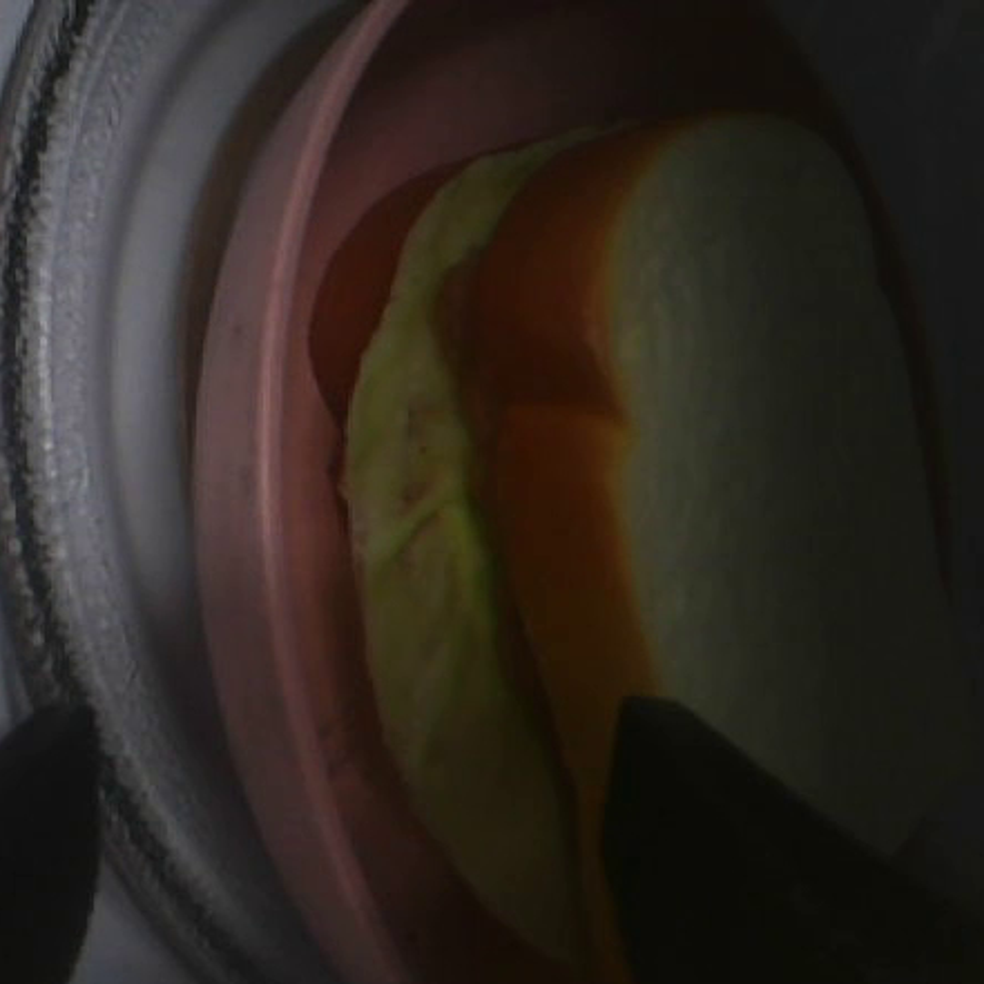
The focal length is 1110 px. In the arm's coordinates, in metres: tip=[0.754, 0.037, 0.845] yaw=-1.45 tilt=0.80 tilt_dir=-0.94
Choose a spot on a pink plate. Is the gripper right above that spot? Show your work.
Pink plate: at (255, 561)
Going straight down, the gripper lands at: (284, 765)
Offset right in the picture ≈ -0.003 m
Offset up in the picture ≈ 0.024 m
Picture right, in the arm's axes = (cos(yaw), sin(yaw)) = (cos(-1.45), sin(-1.45)) = (0.121, -0.993)
Picture up, in the arm's axes = (-sin(yaw), cos(yaw)) = (0.993, 0.121)
Move = offset right * picture right + offset up * picture up = -0.003 * (0.121, -0.993) + 0.024 * (0.993, 0.121) = (0.023, 0.006) m
Target = tip + move = (0.754, 0.037) + (0.023, 0.006) = (0.777, 0.043) m
Length of the move = sqrt(0.023^2 + 0.006^2) = 0.024 m
Lined up (within 0.02 m)? 0.024 >= 0.02, so no
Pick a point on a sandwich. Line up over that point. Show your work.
Sandwich: at (712, 447)
Going straight down, the gripper lands at: (284, 765)
Offset right in the picture ≈ 0.067 m
Offset up in the picture ≈ 0.039 m
Picture right, in the arm's axes = (cos(yaw), sin(yaw)) = (cos(-1.45), sin(-1.45)) = (0.121, -0.993)
Picture up, in the arm's axes = (-sin(yaw), cos(yaw)) = (0.993, 0.121)
Move = offset right * picture right + offset up * picture up = 0.067 * (0.121, -0.993) + 0.039 * (0.993, 0.121) = (0.047, -0.062) m
Target = tip + move = (0.754, 0.037) + (0.047, -0.062) = (0.801, -0.025) m
Length of the move = sqrt(0.047^2 + (-0.062)^2) = 0.078 m
Already lined up (within 0.02 m)? 0.078 >= 0.02, so no
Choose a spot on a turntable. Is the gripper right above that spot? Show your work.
Turntable: at (68, 447)
Going straight down, the gripper lands at: (284, 765)
Offset right in the picture ≈ -0.009 m
Offset up in the picture ≈ 0.037 m
Picture right, in the arm's axes = (cos(yaw), sin(yaw)) = (cos(-1.45), sin(-1.45)) = (0.121, -0.993)
Picture up, in the arm's axes = (-sin(yaw), cos(yaw)) = (0.993, 0.121)
Move = offset right * picture right + offset up * picture up = -0.009 * (0.121, -0.993) + 0.037 * (0.993, 0.121) = (0.036, 0.013) m
Target = tip + move = (0.754, 0.037) + (0.036, 0.013) = (0.790, 0.050) m
Length of the move = sqrt(0.036^2 + 0.013^2) = 0.038 m
Lined up (within 0.02 m)? 0.038 >= 0.02, so no
